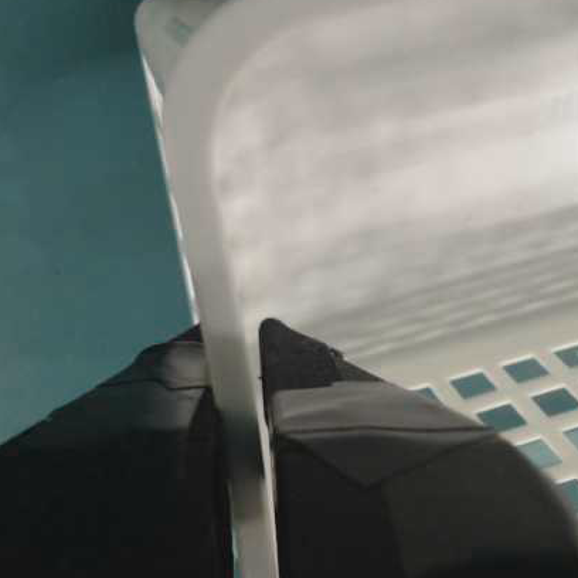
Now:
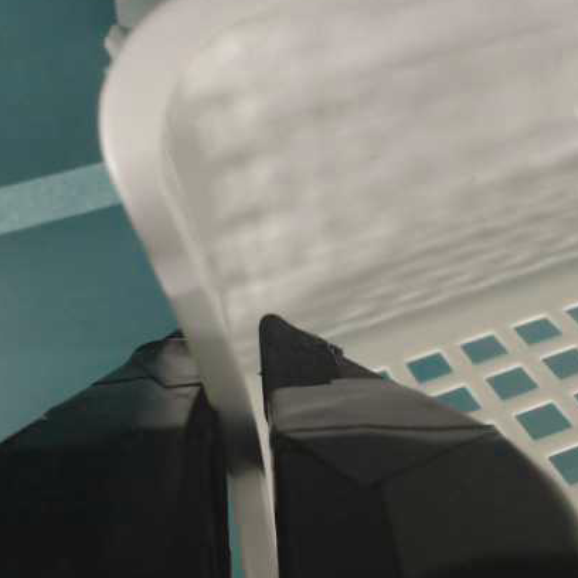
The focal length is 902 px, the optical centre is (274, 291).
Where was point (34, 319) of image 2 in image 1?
out of view
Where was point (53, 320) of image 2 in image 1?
out of view
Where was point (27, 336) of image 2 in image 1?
out of view
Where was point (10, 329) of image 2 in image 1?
out of view
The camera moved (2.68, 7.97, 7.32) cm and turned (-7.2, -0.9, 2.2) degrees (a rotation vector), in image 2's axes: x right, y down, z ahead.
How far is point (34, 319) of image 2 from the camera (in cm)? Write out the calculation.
In image 1: out of view, so can't triangulate
Estimated depth ~ 24.9 cm
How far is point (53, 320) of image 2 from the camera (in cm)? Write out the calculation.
In image 1: out of view, so can't triangulate
Estimated depth ~ 25.1 cm
